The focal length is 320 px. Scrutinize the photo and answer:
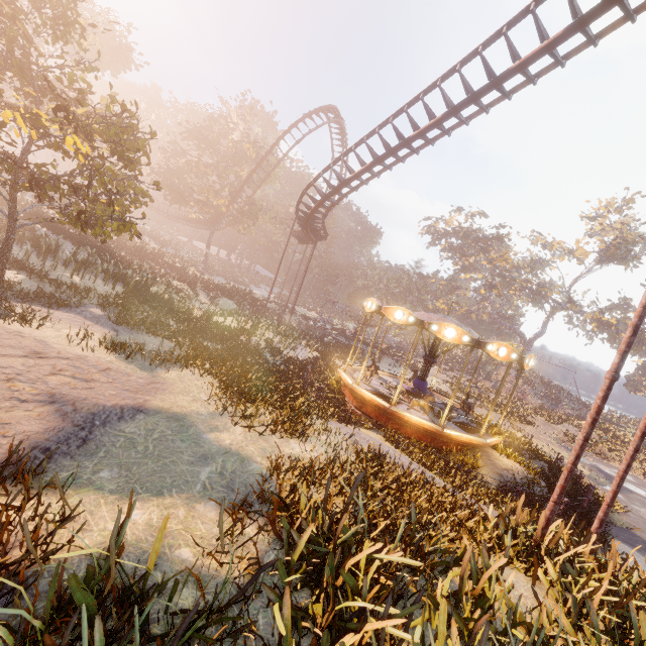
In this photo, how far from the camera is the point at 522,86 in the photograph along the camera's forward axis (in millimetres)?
12422

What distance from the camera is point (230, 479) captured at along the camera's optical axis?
211 inches

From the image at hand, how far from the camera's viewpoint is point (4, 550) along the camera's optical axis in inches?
118

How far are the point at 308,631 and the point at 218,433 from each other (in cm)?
386

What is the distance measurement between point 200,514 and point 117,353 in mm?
5608

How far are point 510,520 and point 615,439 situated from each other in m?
40.3

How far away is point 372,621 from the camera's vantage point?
322 centimetres

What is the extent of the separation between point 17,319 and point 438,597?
10487mm

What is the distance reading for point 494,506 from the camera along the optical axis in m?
9.70

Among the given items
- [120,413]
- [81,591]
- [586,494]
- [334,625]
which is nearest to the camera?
[81,591]

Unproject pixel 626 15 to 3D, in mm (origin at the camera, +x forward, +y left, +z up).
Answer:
(9438, -8862, 8980)

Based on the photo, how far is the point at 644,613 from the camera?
186 inches

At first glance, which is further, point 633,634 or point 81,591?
point 633,634

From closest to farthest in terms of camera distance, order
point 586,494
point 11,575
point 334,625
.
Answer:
1. point 11,575
2. point 334,625
3. point 586,494

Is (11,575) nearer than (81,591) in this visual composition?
No

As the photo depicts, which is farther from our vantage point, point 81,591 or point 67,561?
point 67,561

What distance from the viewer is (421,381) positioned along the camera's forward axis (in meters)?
15.6

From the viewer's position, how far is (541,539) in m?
5.69

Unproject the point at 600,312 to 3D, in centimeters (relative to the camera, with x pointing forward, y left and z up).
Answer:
(4909, -4211, 161)

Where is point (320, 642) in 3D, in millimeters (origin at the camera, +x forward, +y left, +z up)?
(2945, 23, -2913)

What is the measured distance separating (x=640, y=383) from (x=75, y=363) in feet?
282

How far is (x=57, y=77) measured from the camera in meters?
7.12

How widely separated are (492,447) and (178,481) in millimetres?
13646
